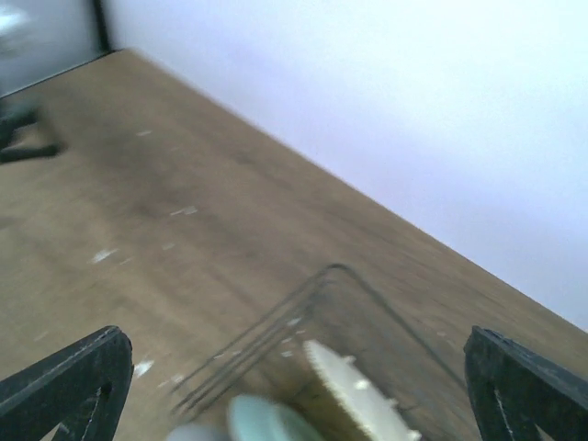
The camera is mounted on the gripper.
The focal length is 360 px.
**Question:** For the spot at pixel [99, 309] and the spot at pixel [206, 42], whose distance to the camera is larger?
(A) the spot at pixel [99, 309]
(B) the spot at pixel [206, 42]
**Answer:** (B)

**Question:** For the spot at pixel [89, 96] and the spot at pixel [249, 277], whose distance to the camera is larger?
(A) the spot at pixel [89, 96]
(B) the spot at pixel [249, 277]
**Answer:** (A)

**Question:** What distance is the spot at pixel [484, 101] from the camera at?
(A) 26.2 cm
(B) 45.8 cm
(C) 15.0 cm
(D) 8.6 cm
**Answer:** (B)

